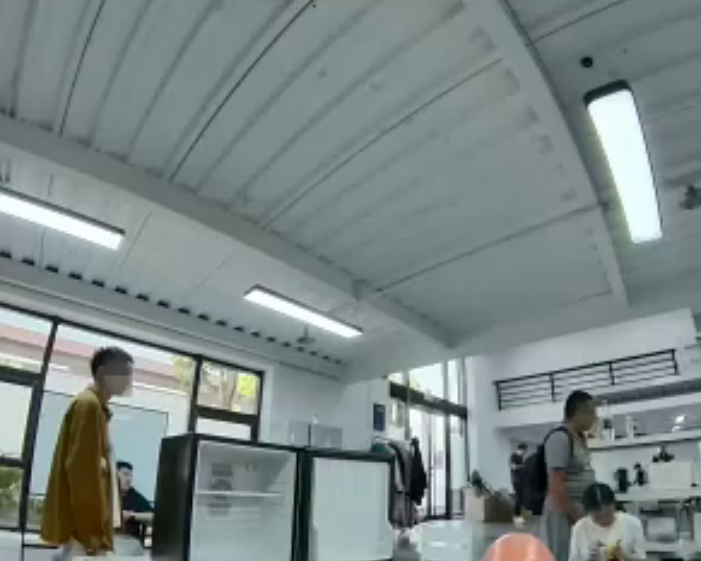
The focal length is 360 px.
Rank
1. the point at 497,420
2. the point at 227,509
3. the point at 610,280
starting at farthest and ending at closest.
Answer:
the point at 497,420 > the point at 610,280 > the point at 227,509

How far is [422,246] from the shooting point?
2.92 m

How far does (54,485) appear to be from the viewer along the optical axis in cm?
111.9

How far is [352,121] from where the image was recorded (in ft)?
6.49

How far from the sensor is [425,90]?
180.2cm

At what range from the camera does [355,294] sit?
10.572ft

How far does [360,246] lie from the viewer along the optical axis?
9.622 ft

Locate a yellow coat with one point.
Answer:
[83, 480]

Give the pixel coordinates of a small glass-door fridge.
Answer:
(232, 511)

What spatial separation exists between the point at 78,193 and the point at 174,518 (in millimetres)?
2341

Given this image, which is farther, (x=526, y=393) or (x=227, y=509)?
(x=526, y=393)

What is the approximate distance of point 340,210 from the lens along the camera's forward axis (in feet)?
8.46

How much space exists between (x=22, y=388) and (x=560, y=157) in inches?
183.85

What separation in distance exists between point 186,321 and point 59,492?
2.87 m

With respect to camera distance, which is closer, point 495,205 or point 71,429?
point 71,429

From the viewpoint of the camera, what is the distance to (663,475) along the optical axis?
6.969ft

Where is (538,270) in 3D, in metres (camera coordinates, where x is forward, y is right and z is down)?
(3.094, 1.641, -0.146)

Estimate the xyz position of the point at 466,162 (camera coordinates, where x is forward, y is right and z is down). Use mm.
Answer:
(2177, 672, -715)

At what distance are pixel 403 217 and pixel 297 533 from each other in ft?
7.03
